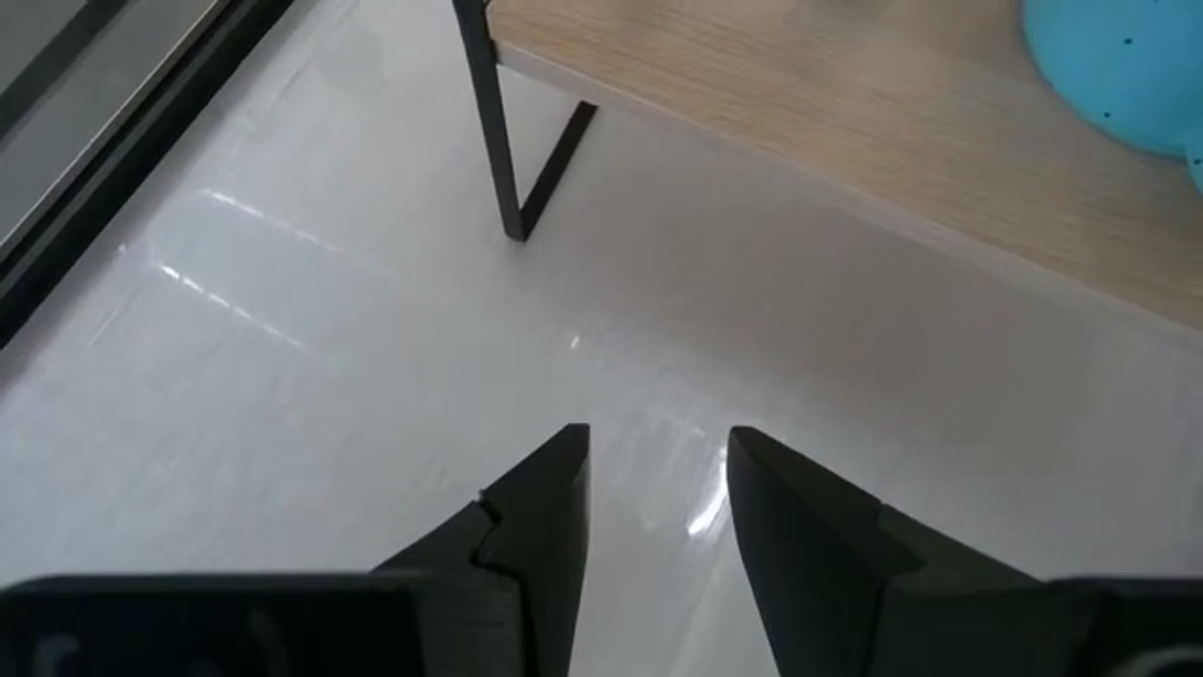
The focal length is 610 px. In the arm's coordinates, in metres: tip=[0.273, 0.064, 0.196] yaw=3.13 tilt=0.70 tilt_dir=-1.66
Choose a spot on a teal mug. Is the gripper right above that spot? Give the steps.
Teal mug: at (1128, 76)
Where the gripper would land: (602, 524)
Error right in the image ≈ 0.141 m
Error up in the image ≈ 0.113 m
Image right, in the arm's axes = (cos(yaw), sin(yaw)) = (cos(3.13), sin(3.13)) = (-1.000, 0.012)
Image up, in the arm's axes = (-sin(yaw), cos(yaw)) = (-0.012, -1.000)
Move = error right × image right + error up × image up = 0.141 × (-1.000, 0.012) + 0.113 × (-0.012, -1.000) = (-0.142, -0.111) m
New position = tip + move = (0.273, 0.064) + (-0.142, -0.111) = (0.131, -0.047) m
Distance to move = √((-0.142)² + (-0.111)²) = 0.180 m
Lined up (within 0.02 m)? 0.180 ≥ 0.02, so no
